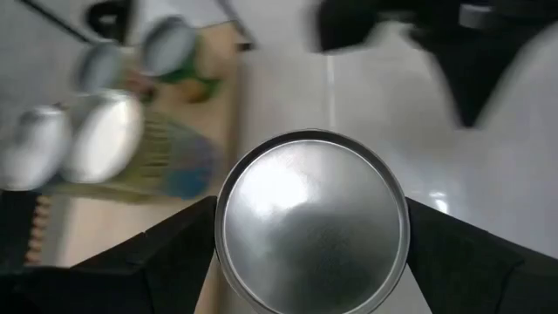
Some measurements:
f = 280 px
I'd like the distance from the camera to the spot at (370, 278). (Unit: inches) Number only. 3.5
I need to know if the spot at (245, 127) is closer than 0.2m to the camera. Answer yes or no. No.
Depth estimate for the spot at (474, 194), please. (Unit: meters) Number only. 0.223
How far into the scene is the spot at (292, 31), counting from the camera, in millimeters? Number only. 330
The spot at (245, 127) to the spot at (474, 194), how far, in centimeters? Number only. 22.5
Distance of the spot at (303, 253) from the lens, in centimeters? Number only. 9.4
